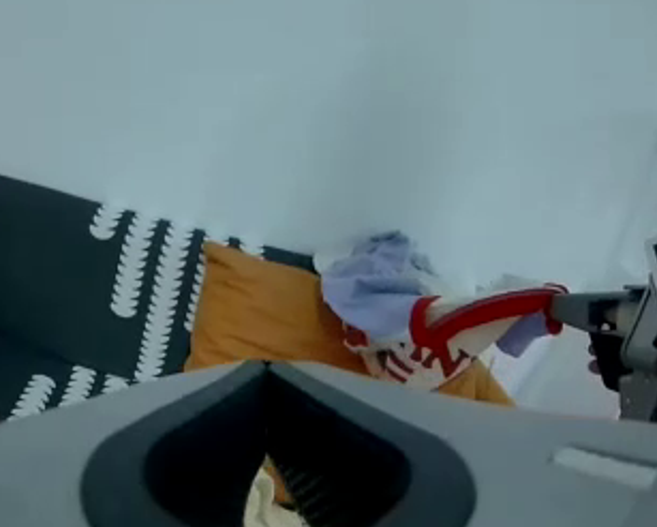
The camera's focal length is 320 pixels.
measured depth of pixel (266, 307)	462 mm.
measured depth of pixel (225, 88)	456 mm.
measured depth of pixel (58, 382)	461 mm.
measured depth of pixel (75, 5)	318 mm.
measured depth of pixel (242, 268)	475 mm.
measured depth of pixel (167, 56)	407 mm.
